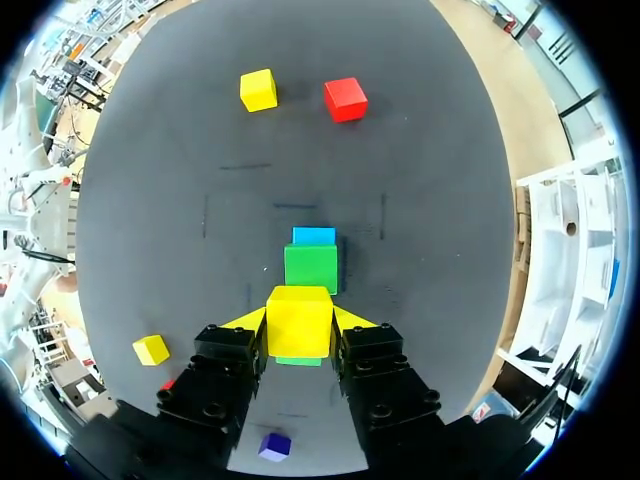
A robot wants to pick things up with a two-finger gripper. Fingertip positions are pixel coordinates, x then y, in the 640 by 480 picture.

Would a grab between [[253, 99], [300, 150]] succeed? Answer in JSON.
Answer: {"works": false, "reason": "finger_hits_object"}

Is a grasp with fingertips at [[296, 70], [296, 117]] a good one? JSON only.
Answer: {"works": false, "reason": "misses"}

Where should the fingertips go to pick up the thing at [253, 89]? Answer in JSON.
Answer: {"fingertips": [[237, 100], [287, 91]]}

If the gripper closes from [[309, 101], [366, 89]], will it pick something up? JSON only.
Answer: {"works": true}

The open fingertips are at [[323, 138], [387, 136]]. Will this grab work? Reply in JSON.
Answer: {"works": false, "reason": "misses"}

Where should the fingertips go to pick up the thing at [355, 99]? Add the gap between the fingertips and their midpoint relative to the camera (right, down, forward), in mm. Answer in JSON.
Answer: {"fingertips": [[317, 110], [368, 100]], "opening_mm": 52, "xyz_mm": [36, -122, 172]}

